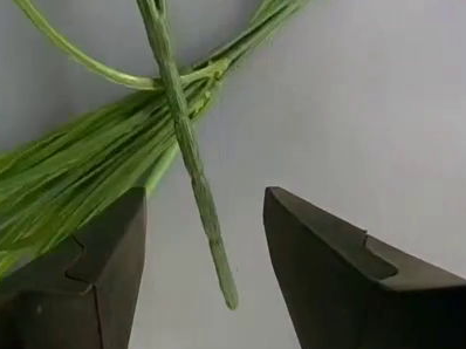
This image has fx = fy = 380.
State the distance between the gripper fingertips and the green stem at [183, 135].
~1.4 inches.
